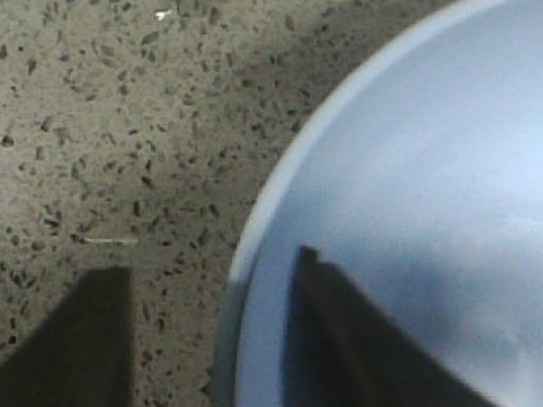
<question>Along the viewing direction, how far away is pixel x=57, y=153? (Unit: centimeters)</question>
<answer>17 cm</answer>
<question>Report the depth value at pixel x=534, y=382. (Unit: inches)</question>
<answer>7 in</answer>
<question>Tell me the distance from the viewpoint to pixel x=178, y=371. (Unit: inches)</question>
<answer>7 in</answer>
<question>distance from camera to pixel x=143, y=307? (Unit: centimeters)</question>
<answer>17 cm</answer>
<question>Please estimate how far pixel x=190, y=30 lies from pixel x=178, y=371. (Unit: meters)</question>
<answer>0.08 m</answer>
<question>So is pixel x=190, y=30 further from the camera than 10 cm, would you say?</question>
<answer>yes</answer>
